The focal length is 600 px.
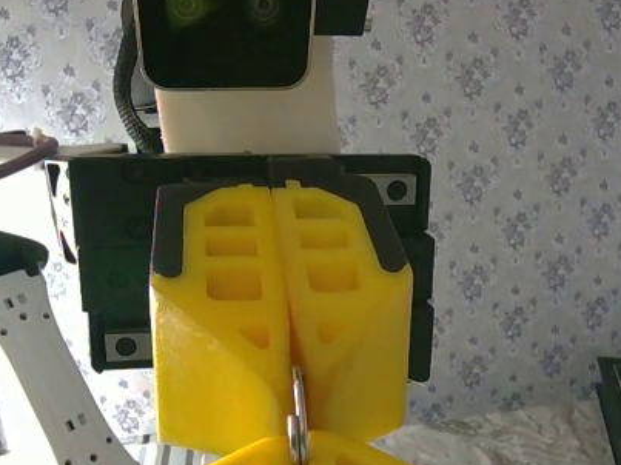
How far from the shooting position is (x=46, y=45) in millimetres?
660

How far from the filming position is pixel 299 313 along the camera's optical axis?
0.10 m

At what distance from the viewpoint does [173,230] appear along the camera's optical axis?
12.4 centimetres

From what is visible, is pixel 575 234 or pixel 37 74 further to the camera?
pixel 575 234

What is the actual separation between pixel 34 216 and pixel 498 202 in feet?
1.93

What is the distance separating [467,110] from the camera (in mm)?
733

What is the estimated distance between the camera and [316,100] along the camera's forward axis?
17.3 centimetres

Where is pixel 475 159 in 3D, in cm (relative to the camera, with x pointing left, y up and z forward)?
(-20.3, 9.0, 75.1)

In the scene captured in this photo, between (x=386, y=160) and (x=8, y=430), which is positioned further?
(x=8, y=430)

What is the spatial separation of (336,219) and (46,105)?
0.64 metres

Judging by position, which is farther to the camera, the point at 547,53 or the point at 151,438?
the point at 151,438

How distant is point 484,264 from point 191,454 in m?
0.44

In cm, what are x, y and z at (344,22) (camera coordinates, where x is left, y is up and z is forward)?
(-0.9, 5.3, 15.3)

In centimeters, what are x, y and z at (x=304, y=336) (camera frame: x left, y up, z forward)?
(0.1, -1.7, 10.1)

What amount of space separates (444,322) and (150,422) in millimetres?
409

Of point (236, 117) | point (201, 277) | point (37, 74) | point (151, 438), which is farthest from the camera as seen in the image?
point (151, 438)

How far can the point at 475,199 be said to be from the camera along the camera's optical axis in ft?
2.50

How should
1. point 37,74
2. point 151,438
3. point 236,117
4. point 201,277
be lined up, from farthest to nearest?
point 151,438 > point 37,74 > point 236,117 > point 201,277

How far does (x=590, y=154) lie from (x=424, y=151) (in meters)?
0.22

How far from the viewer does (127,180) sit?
0.512 ft

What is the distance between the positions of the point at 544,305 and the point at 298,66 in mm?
748

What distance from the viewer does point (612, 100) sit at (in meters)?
0.76

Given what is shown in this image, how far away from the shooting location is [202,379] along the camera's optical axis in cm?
10.2
